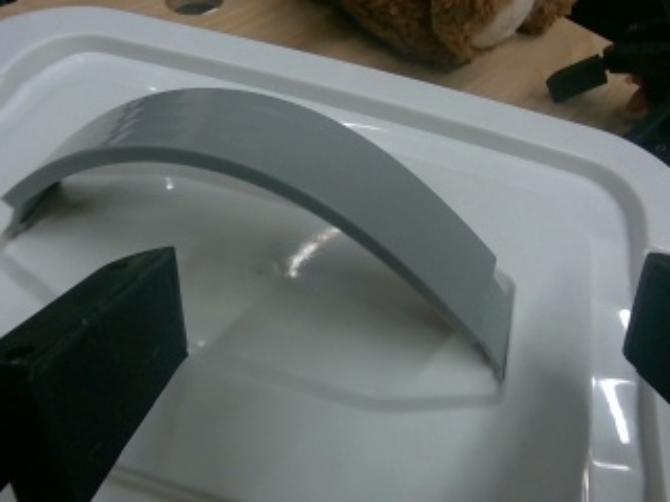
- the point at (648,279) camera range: 3.1 inches
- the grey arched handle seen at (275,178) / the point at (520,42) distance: 15.7 inches
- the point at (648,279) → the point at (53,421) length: 3.7 inches
